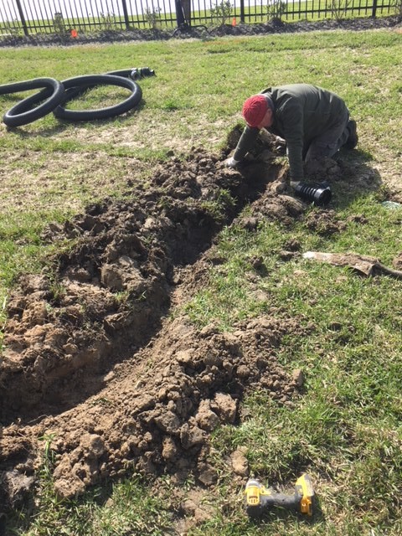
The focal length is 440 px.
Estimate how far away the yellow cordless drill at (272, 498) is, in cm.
245.5
